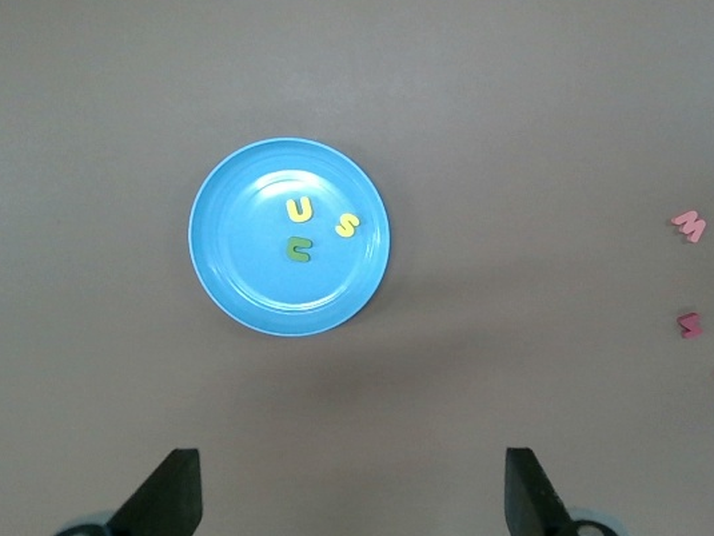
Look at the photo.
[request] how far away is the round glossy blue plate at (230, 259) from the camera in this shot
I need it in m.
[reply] Looks like 0.53 m.
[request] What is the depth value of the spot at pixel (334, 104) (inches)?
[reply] 20 in.
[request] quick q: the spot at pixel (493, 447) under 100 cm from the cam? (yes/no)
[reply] yes
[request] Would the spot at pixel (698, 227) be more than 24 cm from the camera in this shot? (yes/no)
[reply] yes
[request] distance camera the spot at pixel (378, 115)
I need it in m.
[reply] Roughly 0.52 m from the viewpoint.
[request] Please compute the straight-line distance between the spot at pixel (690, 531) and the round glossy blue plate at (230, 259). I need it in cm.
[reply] Roughly 62 cm.
